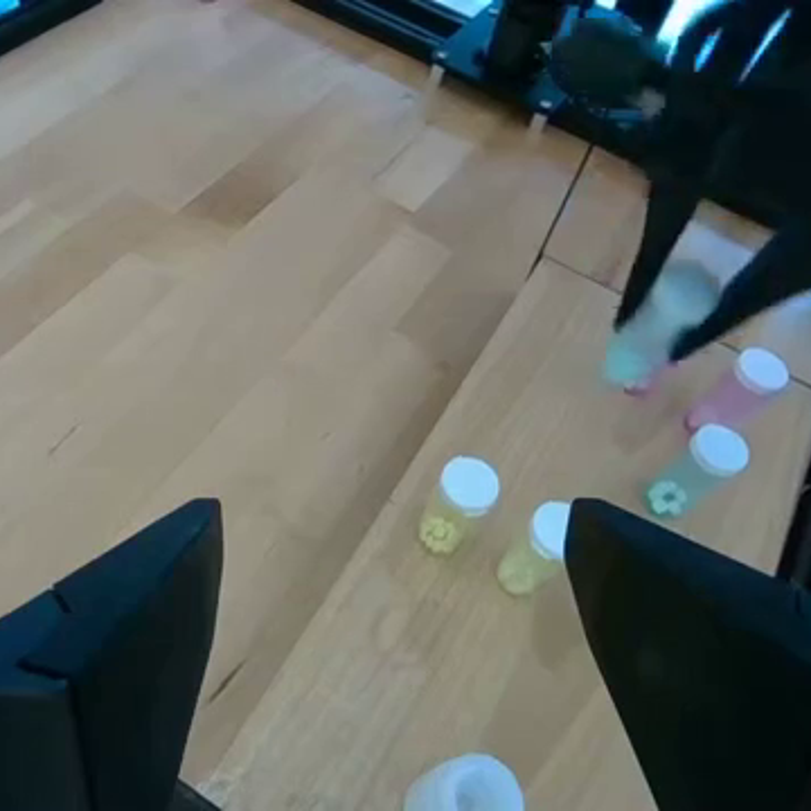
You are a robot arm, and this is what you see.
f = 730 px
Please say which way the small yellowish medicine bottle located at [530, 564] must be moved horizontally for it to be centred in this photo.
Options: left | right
left
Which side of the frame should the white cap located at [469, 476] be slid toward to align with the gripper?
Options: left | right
left
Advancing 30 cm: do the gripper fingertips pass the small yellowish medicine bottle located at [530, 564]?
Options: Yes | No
Yes
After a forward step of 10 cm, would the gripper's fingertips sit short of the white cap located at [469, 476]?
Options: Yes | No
Yes
